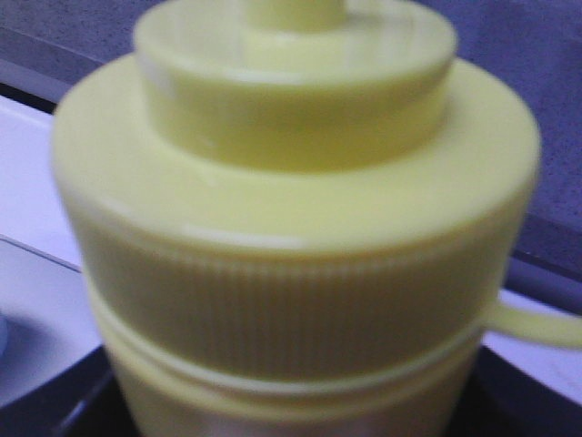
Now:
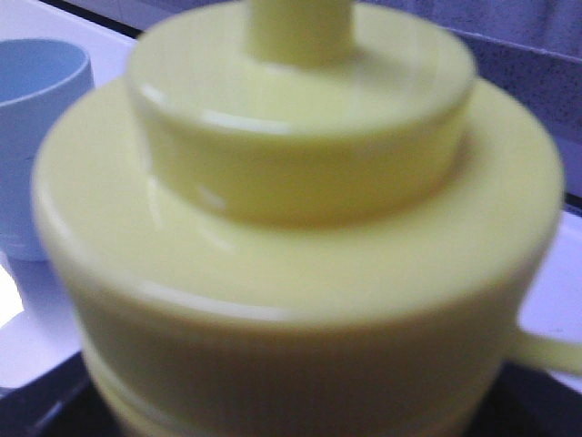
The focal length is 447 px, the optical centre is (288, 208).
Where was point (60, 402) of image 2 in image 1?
on the gripper
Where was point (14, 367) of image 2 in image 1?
out of view
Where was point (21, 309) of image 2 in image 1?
out of view
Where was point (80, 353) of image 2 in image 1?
on the gripper
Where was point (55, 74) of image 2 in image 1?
out of view
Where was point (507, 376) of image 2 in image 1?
on the gripper
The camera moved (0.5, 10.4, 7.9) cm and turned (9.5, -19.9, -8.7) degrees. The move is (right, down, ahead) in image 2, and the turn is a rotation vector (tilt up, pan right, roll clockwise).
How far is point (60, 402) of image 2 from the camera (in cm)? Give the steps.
Match in image 1: it moves with the camera, so can't triangulate
Depth ≈ 6.6 cm
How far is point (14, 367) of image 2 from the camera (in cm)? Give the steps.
Match in image 1: out of view, so can't triangulate
Depth ≈ 17.7 cm
